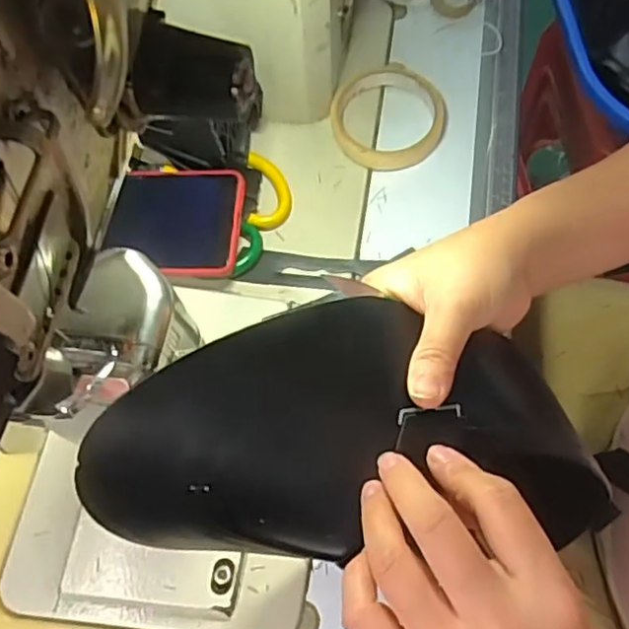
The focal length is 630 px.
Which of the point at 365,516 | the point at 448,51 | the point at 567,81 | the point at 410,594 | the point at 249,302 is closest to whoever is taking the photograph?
the point at 410,594

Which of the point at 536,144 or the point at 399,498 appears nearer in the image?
the point at 399,498

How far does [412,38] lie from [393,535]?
1.447 feet

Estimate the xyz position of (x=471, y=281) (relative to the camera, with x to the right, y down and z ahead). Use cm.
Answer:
(7.4, -1.6, 29.0)

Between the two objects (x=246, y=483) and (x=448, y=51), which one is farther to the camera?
(x=448, y=51)

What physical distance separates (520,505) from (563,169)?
1254mm

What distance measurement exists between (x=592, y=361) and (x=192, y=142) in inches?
14.73

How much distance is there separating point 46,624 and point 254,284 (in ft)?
0.781

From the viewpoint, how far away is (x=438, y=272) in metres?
0.300

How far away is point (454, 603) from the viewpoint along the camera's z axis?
0.736 feet

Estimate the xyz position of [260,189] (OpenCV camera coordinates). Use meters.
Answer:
(-0.040, -0.097, 0.492)

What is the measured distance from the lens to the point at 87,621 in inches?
15.53

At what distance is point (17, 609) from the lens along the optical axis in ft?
1.302

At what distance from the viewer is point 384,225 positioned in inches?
18.90

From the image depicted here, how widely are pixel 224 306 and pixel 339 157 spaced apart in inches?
5.96

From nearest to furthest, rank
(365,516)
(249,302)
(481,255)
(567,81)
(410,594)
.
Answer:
(410,594) < (365,516) < (481,255) < (249,302) < (567,81)

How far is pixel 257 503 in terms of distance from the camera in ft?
0.952

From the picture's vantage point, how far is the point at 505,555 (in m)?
0.228

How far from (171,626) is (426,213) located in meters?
0.319

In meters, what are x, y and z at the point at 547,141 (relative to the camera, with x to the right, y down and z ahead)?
(0.466, -0.346, 1.203)

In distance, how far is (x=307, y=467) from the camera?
287 millimetres

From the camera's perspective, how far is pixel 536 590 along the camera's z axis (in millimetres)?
219

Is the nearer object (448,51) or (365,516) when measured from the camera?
(365,516)
